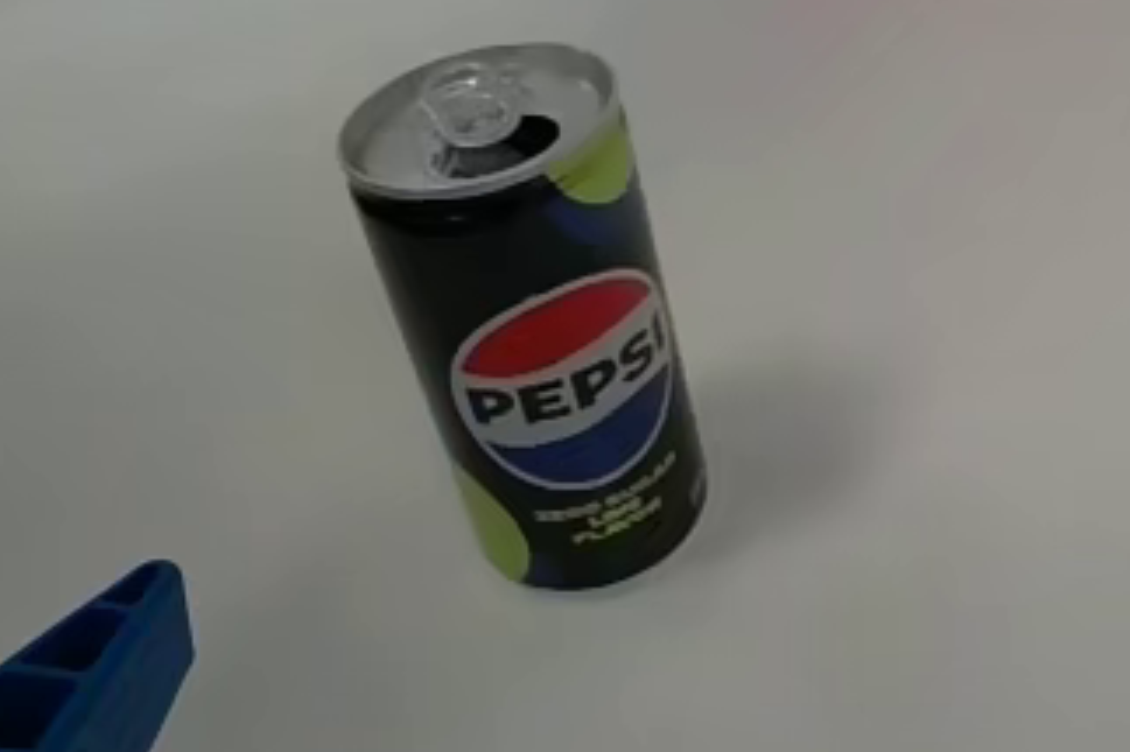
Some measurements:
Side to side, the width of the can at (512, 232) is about 4.8 centimeters.
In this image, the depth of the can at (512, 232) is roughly 23.7 centimeters.
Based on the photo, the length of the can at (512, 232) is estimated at 11.1 centimeters.
